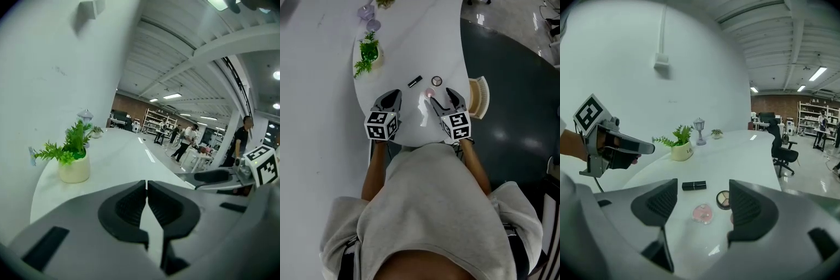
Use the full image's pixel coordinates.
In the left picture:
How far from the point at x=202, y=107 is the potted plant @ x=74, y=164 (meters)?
5.128
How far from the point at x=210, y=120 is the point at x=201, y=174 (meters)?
5.561
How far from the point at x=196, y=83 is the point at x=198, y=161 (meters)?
2.506
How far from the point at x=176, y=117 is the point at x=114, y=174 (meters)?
5.315
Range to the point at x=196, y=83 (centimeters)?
203.5
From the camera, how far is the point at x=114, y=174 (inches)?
11.7
